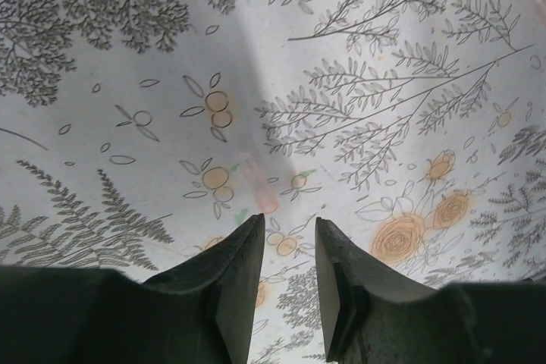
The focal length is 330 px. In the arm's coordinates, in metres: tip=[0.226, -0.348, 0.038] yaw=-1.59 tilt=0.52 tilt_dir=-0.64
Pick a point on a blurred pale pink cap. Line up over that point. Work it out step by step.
Blurred pale pink cap: pixel (260, 183)
Spot straight below the gripper: (271, 199)
Error right in the picture ≈ -0.005 m
Error up in the picture ≈ 0.011 m
Picture right, in the arm's axes = (cos(yaw), sin(yaw)) = (cos(-1.59), sin(-1.59)) = (-0.019, -1.000)
Picture up, in the arm's axes = (-sin(yaw), cos(yaw)) = (1.000, -0.019)
Move = error right * picture right + error up * picture up = -0.005 * (-0.019, -1.000) + 0.011 * (1.000, -0.019) = (0.011, 0.005) m
New position = tip + move = (0.226, -0.348) + (0.011, 0.005) = (0.237, -0.343) m
Distance to move = sqrt(0.011^2 + 0.005^2) = 0.012 m
Lined up before the move (within 0.02 m)? 0.012 < 0.02, so yes
